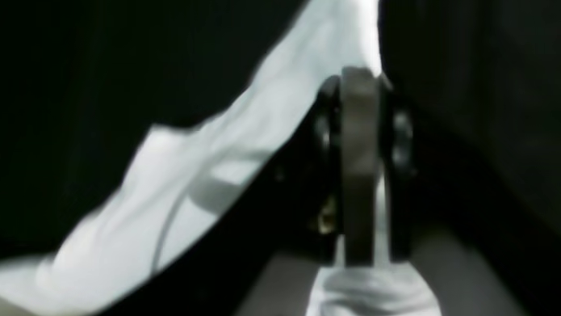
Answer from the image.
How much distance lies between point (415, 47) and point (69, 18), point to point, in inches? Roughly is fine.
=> I get 8 in.
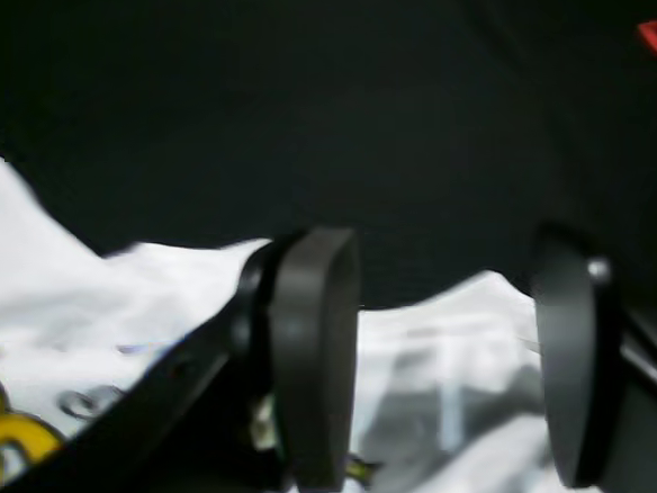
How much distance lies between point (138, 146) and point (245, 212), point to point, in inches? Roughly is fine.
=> I get 3 in.
